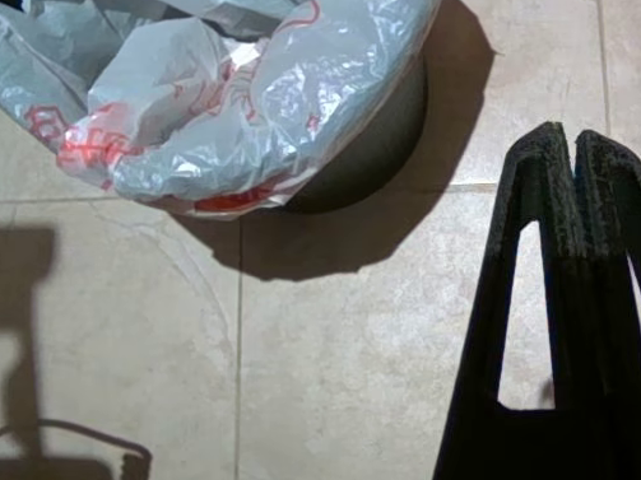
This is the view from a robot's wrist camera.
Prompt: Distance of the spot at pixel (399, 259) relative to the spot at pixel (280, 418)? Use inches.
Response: 6.1 inches.

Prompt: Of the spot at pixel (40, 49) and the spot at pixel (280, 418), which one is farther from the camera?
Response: The spot at pixel (280, 418).

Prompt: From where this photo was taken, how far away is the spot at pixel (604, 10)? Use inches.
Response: 25.6 inches.

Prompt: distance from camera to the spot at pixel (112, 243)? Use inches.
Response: 28.5 inches.

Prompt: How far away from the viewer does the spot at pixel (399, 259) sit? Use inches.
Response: 26.4 inches.

